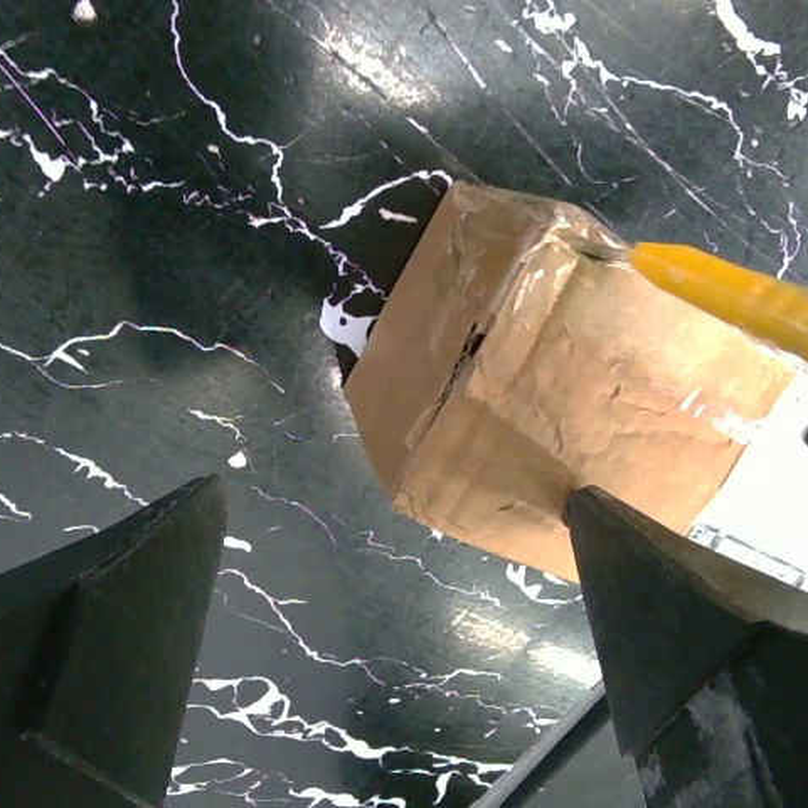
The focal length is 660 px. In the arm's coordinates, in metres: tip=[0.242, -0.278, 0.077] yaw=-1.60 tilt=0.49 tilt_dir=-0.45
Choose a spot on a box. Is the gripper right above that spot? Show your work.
Box: at (527, 371)
Spot straight below the gripper: (399, 495)
Error right in the image ~ 0.023 m
Error up in the image ~ 0.033 m
Image right, in the arm's axes = (cos(yaw), sin(yaw)) = (cos(-1.60), sin(-1.60)) = (-0.029, -1.000)
Image up, in the arm's axes = (-sin(yaw), cos(yaw)) = (1.000, -0.029)
Move = error right * image right + error up * image up = 0.023 * (-0.029, -1.000) + 0.033 * (1.000, -0.029) = (0.032, -0.024) m
Target = tip + move = (0.242, -0.278) + (0.032, -0.024) = (0.274, -0.302) m
Distance to move = sqrt(0.032**2 + (-0.024)**2) = 0.040 m
Lined up (within 0.02 m)? 0.040 >= 0.02, so no
